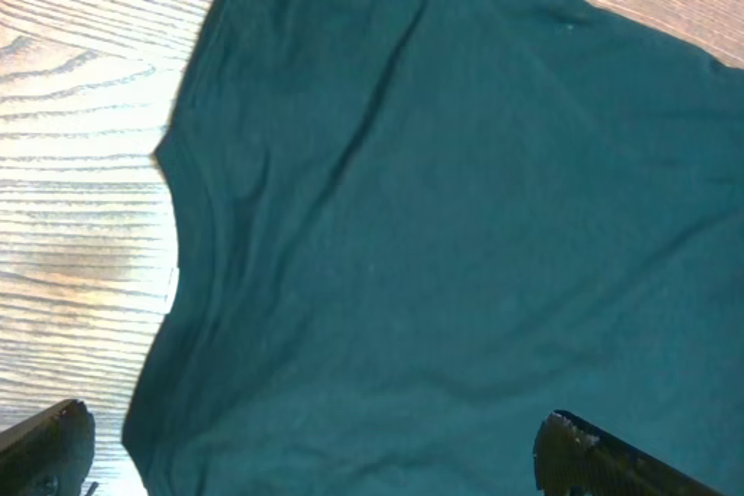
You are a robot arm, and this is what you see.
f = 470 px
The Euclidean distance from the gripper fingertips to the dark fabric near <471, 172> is 265 millimetres.
